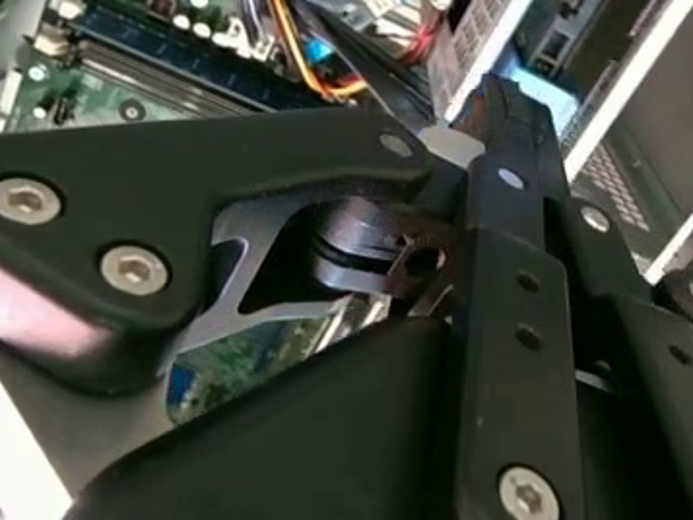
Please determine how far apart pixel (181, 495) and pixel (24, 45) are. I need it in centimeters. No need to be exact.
About 35 cm
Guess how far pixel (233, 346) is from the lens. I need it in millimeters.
About 456 mm
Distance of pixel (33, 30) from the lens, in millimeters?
About 361 mm
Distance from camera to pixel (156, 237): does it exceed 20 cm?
No
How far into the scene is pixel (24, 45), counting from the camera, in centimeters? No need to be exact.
About 36 cm
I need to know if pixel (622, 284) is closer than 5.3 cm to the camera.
No
